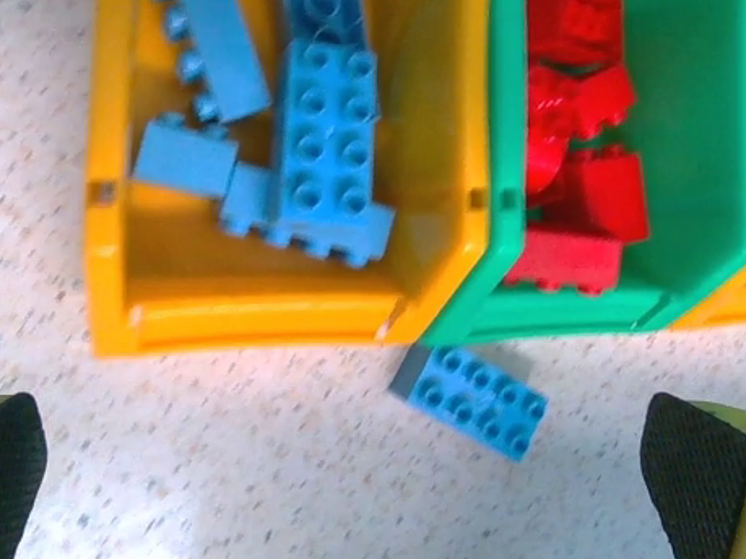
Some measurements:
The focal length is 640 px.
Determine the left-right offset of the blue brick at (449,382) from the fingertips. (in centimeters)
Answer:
Around 4.4cm right.
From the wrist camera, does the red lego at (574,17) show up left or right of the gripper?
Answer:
The answer is right.
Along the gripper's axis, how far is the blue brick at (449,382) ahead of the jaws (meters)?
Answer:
Approximately 0.134m.
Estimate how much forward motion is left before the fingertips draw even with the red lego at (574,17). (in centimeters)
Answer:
The red lego at (574,17): 20.0cm.
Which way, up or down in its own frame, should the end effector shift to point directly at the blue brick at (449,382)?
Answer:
It's down in the gripper's frame.
